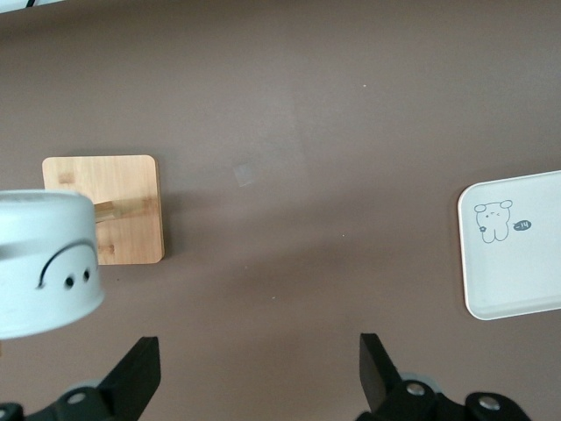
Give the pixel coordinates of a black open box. I don't see the black open box anywhere in the frame.
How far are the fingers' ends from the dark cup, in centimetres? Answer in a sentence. There isn't a dark cup in this view.
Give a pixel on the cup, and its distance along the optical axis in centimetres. (44,263), 22.9 centimetres
